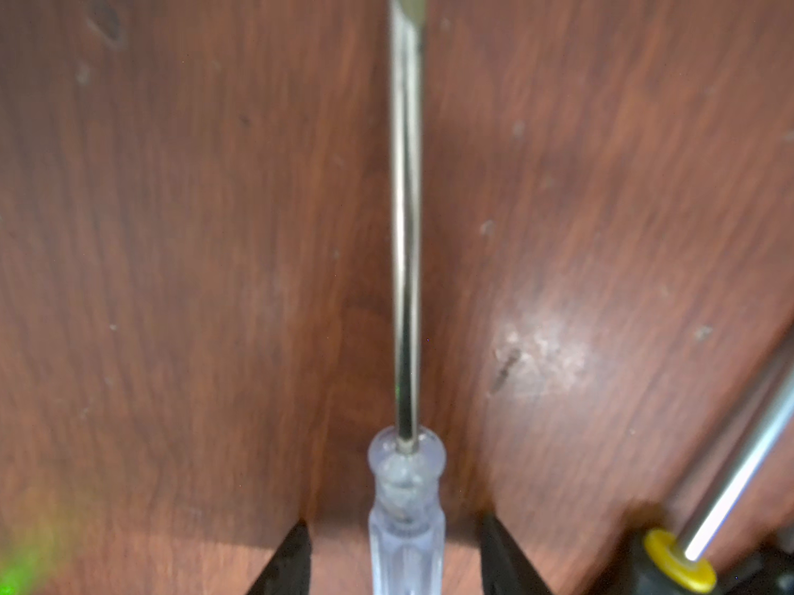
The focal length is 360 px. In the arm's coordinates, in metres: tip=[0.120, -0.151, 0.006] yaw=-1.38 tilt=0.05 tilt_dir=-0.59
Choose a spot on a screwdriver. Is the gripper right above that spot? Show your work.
Screwdriver: pixel (663, 592)
Going straight down, the gripper lands at: (400, 526)
Gap right in the image ≈ 0.065 m
Gap up in the image ≈ -0.007 m
Image right, in the arm's axes = (cos(yaw), sin(yaw)) = (cos(-1.38), sin(-1.38)) = (0.190, -0.982)
Image up, in the arm's axes = (-sin(yaw), cos(yaw)) = (0.982, 0.190)
Move = gap right × image right + gap up × image up = 0.065 × (0.190, -0.982) + (-0.007) × (0.982, 0.190) = (0.005, -0.065) m
Goal = tip + move = (0.120, -0.151) + (0.005, -0.065) = (0.125, -0.216) m
Distance to move = √(0.005² + (-0.065)²) = 0.065 m
Lined up (within 0.02 m)? 0.065 ≥ 0.02, so no
